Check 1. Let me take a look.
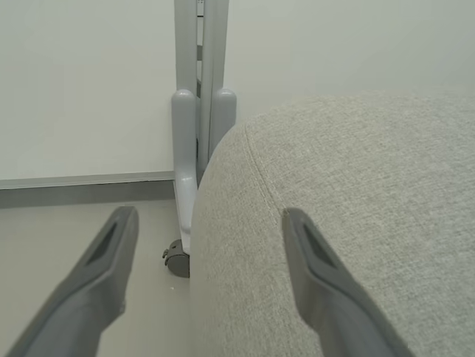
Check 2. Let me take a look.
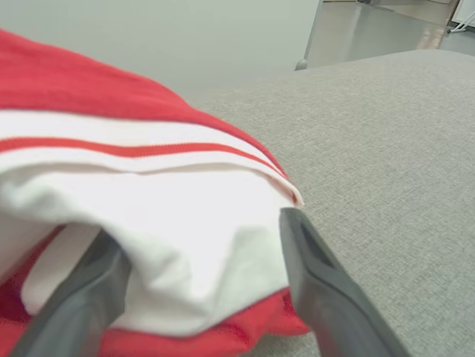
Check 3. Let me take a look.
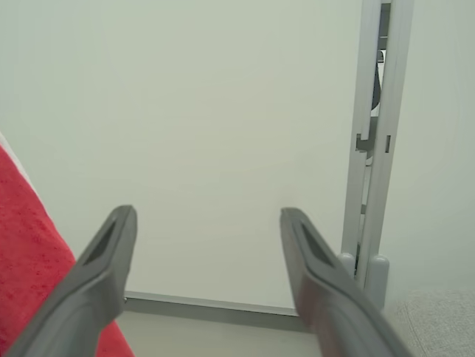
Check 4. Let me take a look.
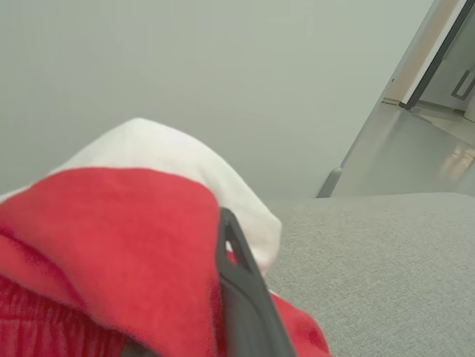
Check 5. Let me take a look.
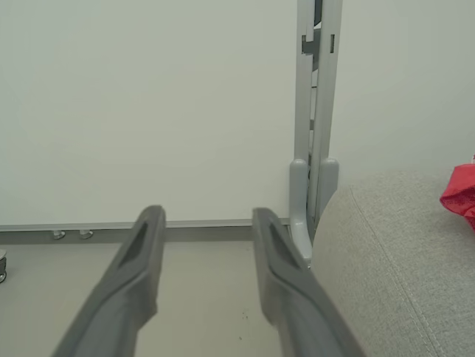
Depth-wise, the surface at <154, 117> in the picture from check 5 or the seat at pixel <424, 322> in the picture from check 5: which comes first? The seat at pixel <424, 322> in the picture from check 5.
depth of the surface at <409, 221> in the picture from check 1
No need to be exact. 18 cm.
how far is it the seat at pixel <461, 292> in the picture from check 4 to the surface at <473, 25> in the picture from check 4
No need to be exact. 424 cm.
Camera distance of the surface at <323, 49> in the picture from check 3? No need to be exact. 72 cm.
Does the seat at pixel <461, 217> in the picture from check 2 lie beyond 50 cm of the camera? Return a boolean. False
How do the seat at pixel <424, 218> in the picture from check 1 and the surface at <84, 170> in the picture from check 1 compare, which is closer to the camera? The seat at pixel <424, 218> in the picture from check 1.
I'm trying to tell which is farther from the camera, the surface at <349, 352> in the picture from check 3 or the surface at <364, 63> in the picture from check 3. The surface at <364, 63> in the picture from check 3.
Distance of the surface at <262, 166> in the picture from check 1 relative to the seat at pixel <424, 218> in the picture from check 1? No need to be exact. 10 cm.
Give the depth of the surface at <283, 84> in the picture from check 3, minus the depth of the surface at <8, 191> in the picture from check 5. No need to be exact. -14 cm.
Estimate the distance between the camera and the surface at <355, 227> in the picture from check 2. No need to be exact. 24 cm.
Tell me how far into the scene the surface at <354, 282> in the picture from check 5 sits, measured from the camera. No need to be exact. 41 cm.
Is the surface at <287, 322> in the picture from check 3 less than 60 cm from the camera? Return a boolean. False
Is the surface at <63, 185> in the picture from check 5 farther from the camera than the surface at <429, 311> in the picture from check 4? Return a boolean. True
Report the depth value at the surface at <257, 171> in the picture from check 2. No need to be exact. 14 cm.
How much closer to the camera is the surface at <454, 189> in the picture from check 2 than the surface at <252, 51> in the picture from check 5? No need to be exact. 45 cm.
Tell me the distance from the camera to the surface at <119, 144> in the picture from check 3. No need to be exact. 81 cm.
